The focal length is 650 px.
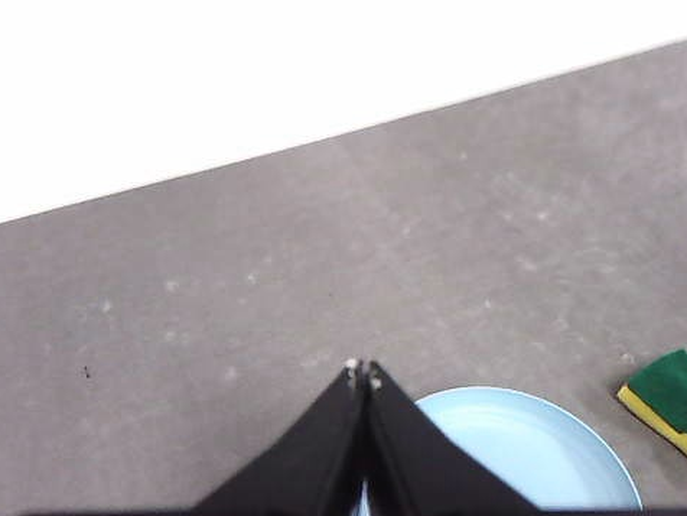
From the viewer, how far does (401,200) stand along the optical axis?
0.783m

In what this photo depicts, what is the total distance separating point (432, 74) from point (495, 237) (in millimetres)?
293

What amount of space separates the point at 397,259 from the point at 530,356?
0.591ft

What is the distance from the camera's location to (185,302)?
0.667 metres

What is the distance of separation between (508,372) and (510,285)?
0.113 meters

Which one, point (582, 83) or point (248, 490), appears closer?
point (248, 490)

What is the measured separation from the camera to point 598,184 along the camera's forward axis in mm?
784

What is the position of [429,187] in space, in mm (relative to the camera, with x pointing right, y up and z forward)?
(106, 87, 801)

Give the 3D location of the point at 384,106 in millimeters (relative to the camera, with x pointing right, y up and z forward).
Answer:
(57, 208, 895)

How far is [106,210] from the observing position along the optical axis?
2.615 ft

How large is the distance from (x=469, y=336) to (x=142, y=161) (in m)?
0.449

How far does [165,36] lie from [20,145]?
198 mm

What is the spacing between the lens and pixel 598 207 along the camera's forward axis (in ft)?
2.466

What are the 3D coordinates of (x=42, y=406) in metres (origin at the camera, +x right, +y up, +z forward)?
(-0.258, -0.128, 0.576)

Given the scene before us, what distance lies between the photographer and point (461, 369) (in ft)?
1.915

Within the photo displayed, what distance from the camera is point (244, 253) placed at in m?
0.721

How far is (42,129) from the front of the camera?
2.396 ft

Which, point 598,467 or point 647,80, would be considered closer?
point 598,467

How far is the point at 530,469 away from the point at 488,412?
0.055 meters

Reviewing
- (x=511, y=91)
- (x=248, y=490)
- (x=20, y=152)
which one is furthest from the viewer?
(x=511, y=91)

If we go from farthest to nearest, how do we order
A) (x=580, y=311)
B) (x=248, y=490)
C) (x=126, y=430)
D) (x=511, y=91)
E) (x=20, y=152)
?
(x=511, y=91), (x=20, y=152), (x=580, y=311), (x=126, y=430), (x=248, y=490)

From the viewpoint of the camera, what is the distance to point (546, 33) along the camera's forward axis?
0.937 m
